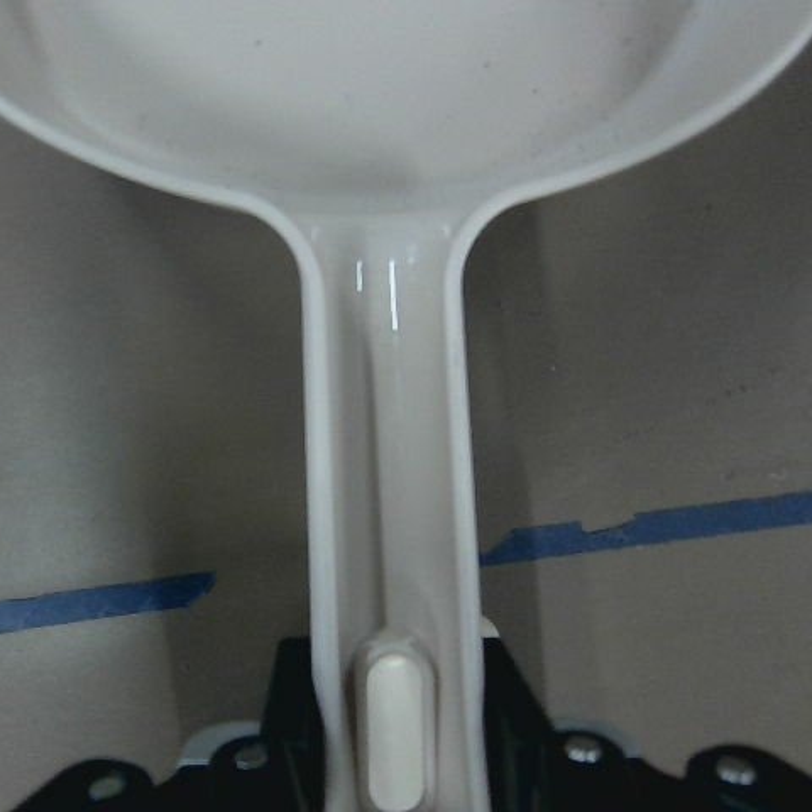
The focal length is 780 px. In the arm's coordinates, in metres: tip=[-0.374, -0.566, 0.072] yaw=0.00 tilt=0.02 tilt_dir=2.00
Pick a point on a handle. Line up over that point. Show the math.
Handle: at (395, 550)
Going straight down, the gripper lands at: (375, 575)
Offset right in the image ≈ 0.001 m
Offset up in the image ≈ 0.028 m
Image right, in the arm's axes = (cos(yaw), sin(yaw)) = (cos(0.00), sin(0.00)) = (1.000, 0.000)
Image up, in the arm's axes = (-sin(yaw), cos(yaw)) = (0.000, 1.000)
Move = offset right × image right + offset up × image up = 0.001 × (1.000, 0.000) + 0.028 × (0.000, 1.000) = (0.001, 0.028) m
New position = tip + move = (-0.374, -0.566) + (0.001, 0.028) = (-0.373, -0.538) m
Distance to move = √(0.001² + 0.028²) = 0.028 m
Lined up before moving (within 0.02 m)? 0.028 ≥ 0.02, so no
